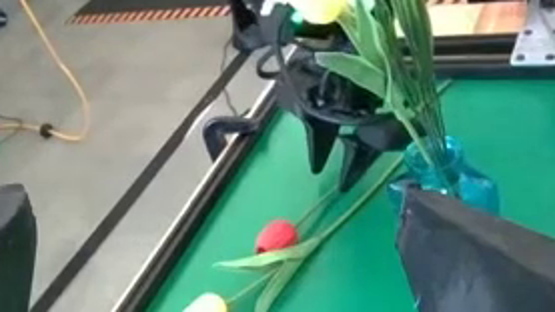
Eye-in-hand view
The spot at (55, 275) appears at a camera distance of 2.049m.
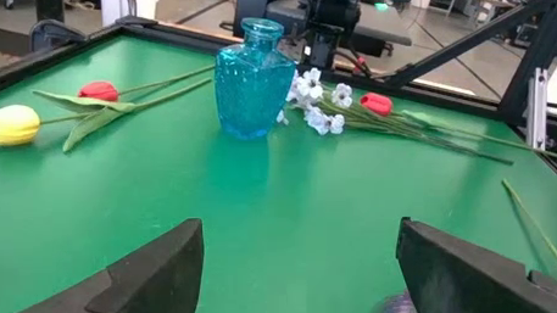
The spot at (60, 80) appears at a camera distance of 0.495m.
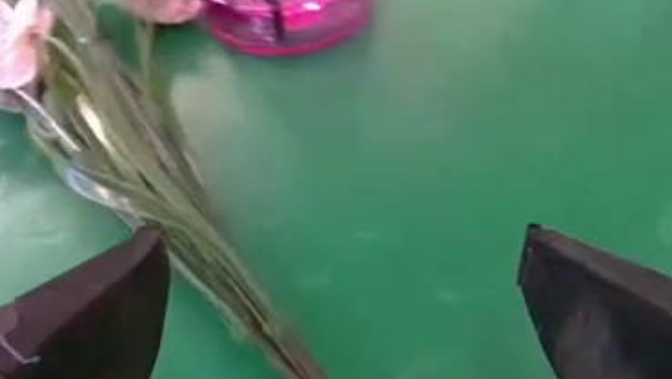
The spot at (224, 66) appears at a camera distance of 0.203m.
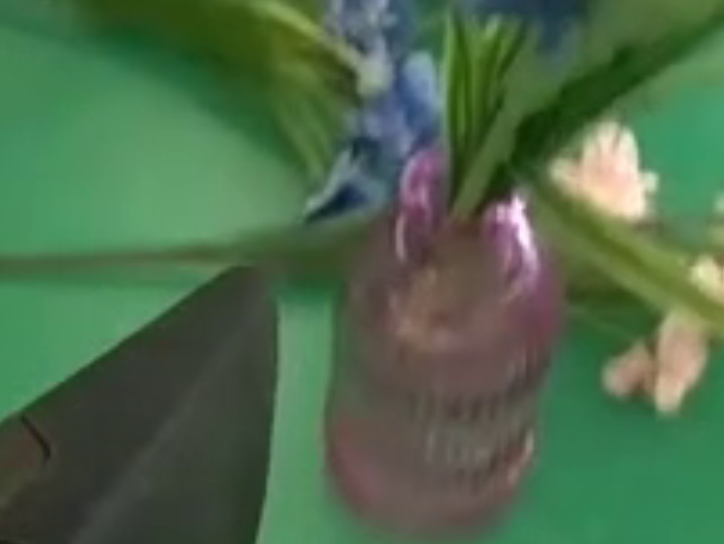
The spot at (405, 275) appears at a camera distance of 0.290m.
